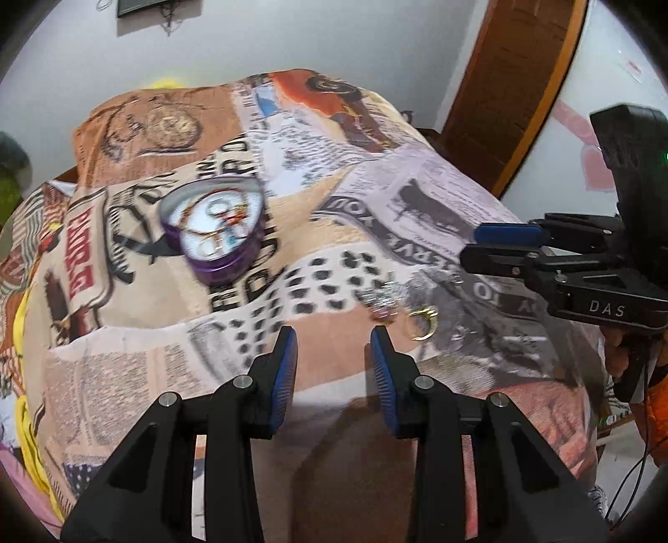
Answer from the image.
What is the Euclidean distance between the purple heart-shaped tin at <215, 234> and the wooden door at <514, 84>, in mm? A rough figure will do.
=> 2041
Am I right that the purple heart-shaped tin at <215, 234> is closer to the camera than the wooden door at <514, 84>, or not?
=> yes
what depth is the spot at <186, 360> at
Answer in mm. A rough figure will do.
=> 143
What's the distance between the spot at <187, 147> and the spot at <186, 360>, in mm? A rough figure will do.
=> 416
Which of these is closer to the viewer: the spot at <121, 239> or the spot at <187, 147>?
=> spot at <121, 239>
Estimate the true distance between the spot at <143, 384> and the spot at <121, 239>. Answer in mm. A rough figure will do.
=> 142
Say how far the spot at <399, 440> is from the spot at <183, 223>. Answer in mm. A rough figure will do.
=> 216
